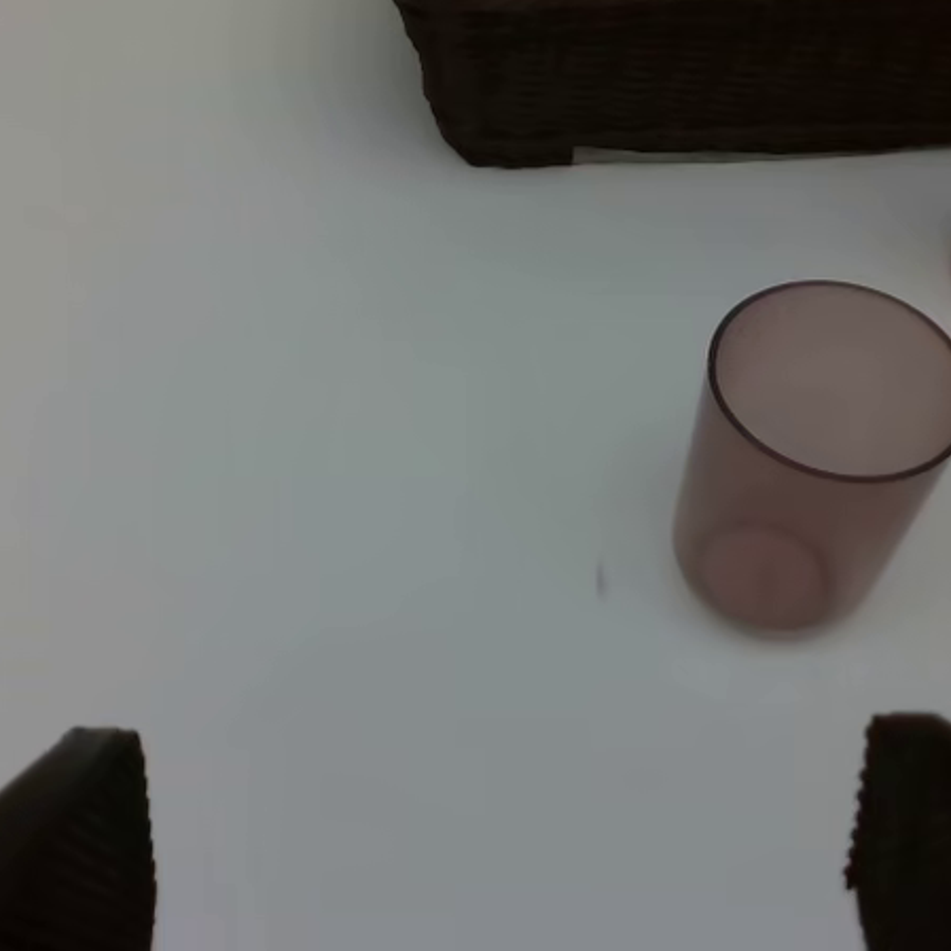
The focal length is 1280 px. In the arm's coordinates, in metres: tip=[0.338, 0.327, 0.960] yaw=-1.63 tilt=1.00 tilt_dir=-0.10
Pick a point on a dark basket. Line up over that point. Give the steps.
Dark basket: at (562, 45)
Spot straight below the gripper: below the picture
Gap right in the picture ≈ 0.044 m
Gap up in the picture ≈ 0.340 m
Picture right, in the arm's axes = (cos(yaw), sin(yaw)) = (cos(-1.63), sin(-1.63)) = (-0.059, -0.998)
Picture up, in the arm's axes = (-sin(yaw), cos(yaw)) = (0.998, -0.059)
Move = gap right * picture right + gap up * picture up = 0.044 * (-0.059, -0.998) + 0.340 * (0.998, -0.059) = (0.337, -0.064) m
Goal = tip + move = (0.338, 0.327) + (0.337, -0.064) = (0.675, 0.263) m
Length of the move = sqrt(0.337^2 + (-0.064)^2) = 0.343 m
Lined up already (within 0.02 m)? 0.343 >= 0.02, so no
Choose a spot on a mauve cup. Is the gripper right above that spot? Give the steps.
Mauve cup: at (833, 416)
Spot straight below the gripper: below the picture
Gap right in the picture ≈ 0.115 m
Gap up in the picture ≈ 0.175 m
Picture right, in the arm's axes = (cos(yaw), sin(yaw)) = (cos(-1.63), sin(-1.63)) = (-0.059, -0.998)
Picture up, in the arm's axes = (-sin(yaw), cos(yaw)) = (0.998, -0.059)
Move = gap right * picture right + gap up * picture up = 0.115 * (-0.059, -0.998) + 0.175 * (0.998, -0.059) = (0.168, -0.125) m
Goal = tip + move = (0.338, 0.327) + (0.168, -0.125) = (0.506, 0.202) m
Length of the move = sqrt(0.168^2 + (-0.125)^2) = 0.209 m
Lined up (within 0.02 m)? 0.209 >= 0.02, so no
